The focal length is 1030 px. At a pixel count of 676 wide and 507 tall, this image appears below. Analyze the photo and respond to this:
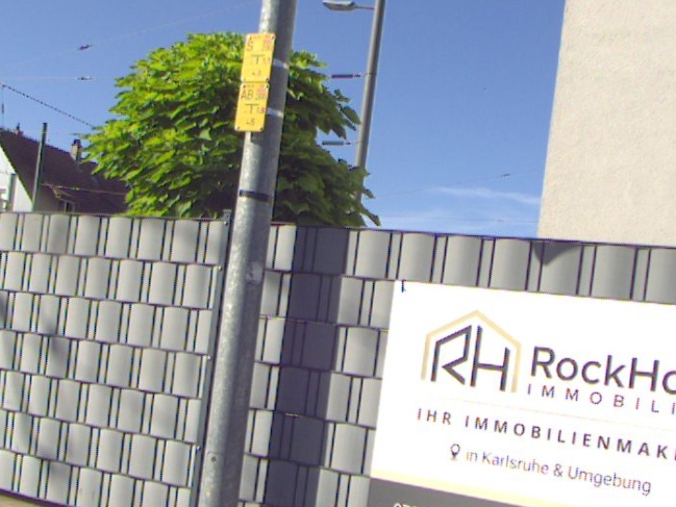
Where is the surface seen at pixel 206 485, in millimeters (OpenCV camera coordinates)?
(-559, 948, 4265)

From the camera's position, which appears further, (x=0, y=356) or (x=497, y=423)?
(x=0, y=356)

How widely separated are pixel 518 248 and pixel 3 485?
289 cm

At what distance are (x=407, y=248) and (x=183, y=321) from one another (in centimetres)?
114

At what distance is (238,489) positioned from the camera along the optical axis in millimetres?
4282

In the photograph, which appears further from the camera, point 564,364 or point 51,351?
point 51,351

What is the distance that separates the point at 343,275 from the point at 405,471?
0.85m

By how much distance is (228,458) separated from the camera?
14.0ft

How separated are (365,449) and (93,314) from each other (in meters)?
1.59

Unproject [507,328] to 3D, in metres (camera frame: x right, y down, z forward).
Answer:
(0.66, 0.29, 4.09)

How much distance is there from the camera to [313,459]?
4362 millimetres

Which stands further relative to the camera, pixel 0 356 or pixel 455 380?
pixel 0 356

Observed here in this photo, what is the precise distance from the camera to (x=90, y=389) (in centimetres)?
493

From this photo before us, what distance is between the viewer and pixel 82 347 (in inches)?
197

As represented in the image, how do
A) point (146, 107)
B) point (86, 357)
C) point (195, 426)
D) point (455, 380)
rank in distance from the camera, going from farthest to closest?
point (146, 107)
point (86, 357)
point (195, 426)
point (455, 380)

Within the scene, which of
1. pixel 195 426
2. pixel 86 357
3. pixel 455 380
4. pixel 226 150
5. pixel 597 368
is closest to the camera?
pixel 597 368

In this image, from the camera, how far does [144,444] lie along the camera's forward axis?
477 cm

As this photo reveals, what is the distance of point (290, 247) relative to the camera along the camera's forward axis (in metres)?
4.56

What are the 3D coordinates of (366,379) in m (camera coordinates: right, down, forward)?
(0.12, 0.51, 4.30)

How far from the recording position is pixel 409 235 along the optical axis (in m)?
4.32

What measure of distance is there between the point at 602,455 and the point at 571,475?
0.14m

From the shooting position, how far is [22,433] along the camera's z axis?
16.7 feet

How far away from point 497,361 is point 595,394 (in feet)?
1.32
